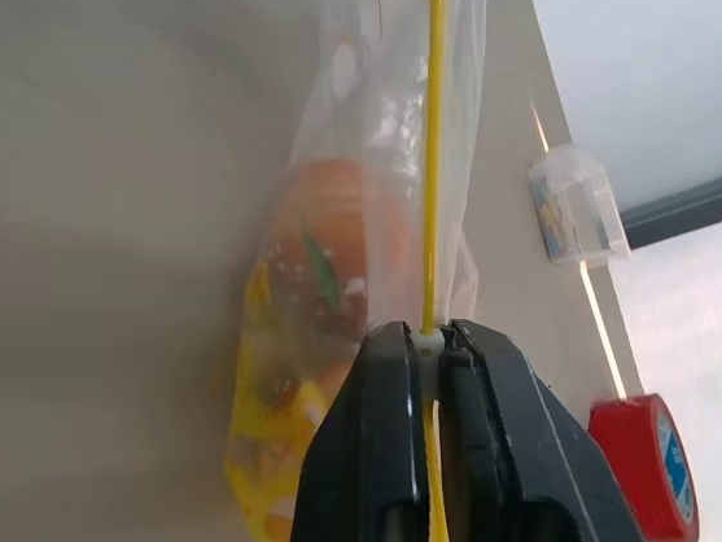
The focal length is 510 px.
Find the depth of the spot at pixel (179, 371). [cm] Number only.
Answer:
13.0
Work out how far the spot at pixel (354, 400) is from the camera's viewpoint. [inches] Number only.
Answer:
2.7
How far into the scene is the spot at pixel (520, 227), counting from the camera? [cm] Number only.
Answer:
38.5
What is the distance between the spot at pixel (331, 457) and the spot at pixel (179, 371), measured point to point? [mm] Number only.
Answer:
78
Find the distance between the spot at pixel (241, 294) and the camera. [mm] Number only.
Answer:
152
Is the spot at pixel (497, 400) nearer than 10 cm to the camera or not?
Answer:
Yes
